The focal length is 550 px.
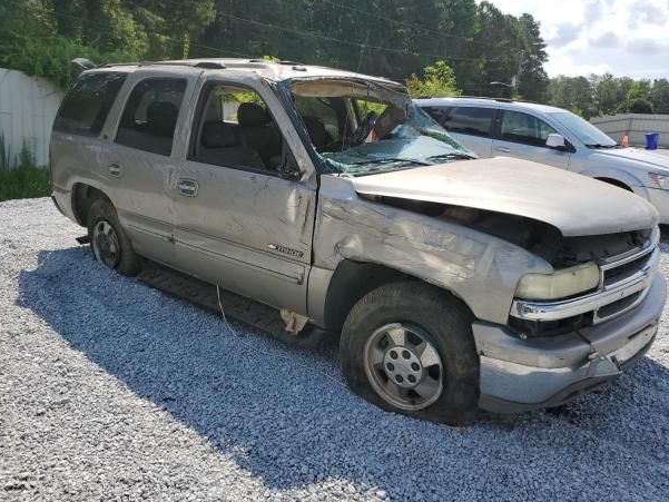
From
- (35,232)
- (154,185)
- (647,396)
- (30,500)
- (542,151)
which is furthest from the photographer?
(542,151)

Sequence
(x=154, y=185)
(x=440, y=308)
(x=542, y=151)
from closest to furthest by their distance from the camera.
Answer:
1. (x=440, y=308)
2. (x=154, y=185)
3. (x=542, y=151)

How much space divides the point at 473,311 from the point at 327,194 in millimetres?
1141

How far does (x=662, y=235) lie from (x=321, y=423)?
292 inches

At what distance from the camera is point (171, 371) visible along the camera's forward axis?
3.66 metres

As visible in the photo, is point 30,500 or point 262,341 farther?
point 262,341

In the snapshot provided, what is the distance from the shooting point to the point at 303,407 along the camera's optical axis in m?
3.30

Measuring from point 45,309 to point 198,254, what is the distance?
4.54 feet

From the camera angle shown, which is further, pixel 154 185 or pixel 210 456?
pixel 154 185

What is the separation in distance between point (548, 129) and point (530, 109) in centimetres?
45

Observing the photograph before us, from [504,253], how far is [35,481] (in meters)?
2.49

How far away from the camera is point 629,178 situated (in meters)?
7.85

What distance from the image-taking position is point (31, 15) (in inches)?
697

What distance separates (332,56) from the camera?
6127 cm

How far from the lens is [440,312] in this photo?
9.79ft

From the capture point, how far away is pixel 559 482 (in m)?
2.75

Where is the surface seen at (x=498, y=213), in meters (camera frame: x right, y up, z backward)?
(0.85, 0.20, -2.90)

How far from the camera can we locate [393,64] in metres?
67.9

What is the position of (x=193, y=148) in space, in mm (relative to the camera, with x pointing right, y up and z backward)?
(-1079, 782, -4230)

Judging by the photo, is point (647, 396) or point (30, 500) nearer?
point (30, 500)

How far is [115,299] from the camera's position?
4752 mm

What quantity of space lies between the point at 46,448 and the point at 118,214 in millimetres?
2585

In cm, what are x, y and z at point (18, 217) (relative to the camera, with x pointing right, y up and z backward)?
(-426, 45, -746)
